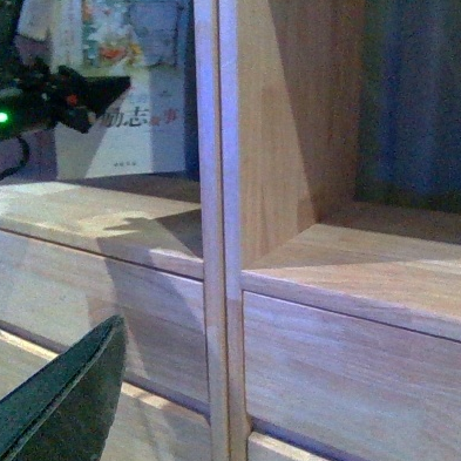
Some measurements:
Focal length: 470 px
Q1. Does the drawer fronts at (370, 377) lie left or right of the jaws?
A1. Right.

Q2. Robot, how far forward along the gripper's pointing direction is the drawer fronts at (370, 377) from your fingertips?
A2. 19.3 centimetres.

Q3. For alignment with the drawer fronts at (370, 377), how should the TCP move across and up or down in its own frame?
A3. Right: 6.8 centimetres / down: 22.6 centimetres.

